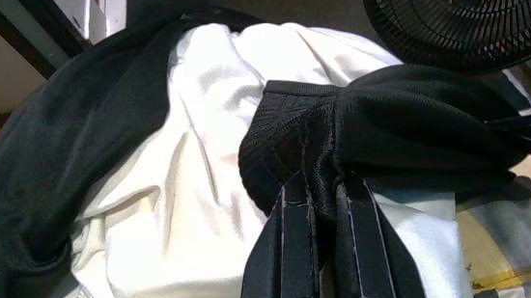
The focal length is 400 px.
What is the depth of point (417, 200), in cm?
14.1
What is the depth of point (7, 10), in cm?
85.5
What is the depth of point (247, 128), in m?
0.197
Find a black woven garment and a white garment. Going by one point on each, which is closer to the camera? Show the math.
Black woven garment: pixel (405, 126), depth ~ 11.6 cm
White garment: pixel (168, 227), depth ~ 18.0 cm
Depths: 11.6 < 18.0
Closer to the camera: black woven garment
